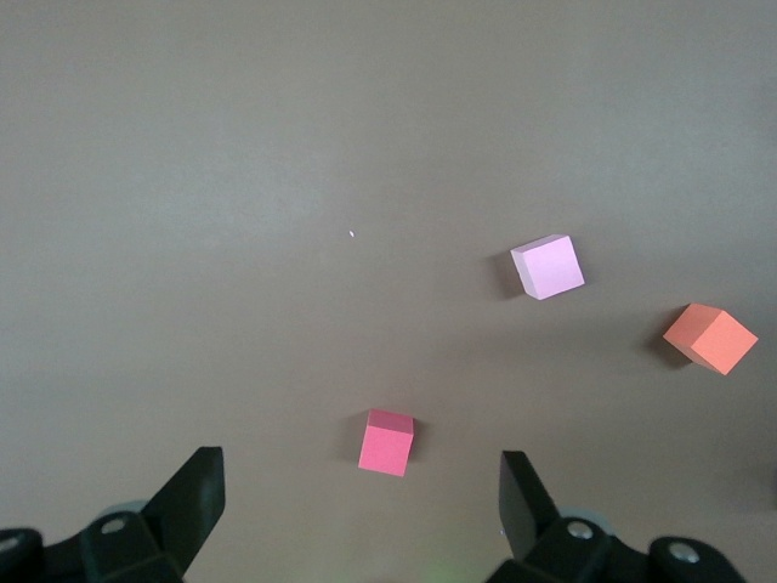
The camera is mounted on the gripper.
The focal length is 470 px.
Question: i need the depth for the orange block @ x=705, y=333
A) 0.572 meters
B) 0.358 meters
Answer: A) 0.572 meters

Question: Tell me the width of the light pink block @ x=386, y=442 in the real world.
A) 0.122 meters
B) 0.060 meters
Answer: B) 0.060 meters

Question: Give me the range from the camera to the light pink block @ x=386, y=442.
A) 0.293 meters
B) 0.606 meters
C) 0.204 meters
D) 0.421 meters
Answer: B) 0.606 meters

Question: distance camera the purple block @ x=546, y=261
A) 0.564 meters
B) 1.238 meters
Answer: A) 0.564 meters

